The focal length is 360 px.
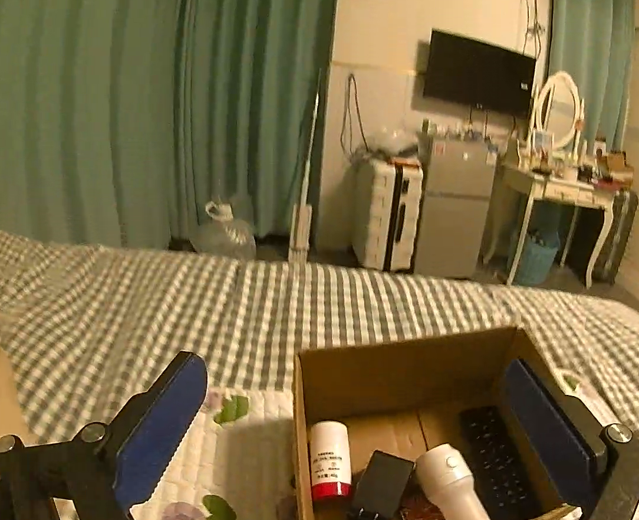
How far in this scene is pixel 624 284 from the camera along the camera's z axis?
1946mm

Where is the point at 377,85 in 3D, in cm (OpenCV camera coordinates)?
(32.8, -103.3, 196.3)

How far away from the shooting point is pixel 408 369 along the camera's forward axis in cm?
32.4

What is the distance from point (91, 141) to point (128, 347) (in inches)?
44.49

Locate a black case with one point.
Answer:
[384,489]

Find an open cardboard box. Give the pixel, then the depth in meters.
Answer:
[399,368], 0.322 meters

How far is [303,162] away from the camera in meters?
2.18

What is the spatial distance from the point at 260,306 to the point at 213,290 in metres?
0.08

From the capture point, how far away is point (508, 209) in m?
2.09

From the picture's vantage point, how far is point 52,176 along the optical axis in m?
0.97

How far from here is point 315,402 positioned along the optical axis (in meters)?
0.34

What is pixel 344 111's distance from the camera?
6.692ft

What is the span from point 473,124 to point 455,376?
210.5 centimetres

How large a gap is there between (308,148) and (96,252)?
173.3 centimetres

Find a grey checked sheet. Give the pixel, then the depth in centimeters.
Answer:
[252, 303], 49.6 centimeters

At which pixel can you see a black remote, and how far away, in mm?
(496, 463), 283 mm

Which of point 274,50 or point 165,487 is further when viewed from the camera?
point 274,50

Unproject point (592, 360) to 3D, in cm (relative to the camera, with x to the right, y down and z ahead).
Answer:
(38.4, 14.8, 39.6)

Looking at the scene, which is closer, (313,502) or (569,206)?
(313,502)

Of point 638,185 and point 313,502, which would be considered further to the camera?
point 638,185

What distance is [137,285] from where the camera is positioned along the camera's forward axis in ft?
1.63
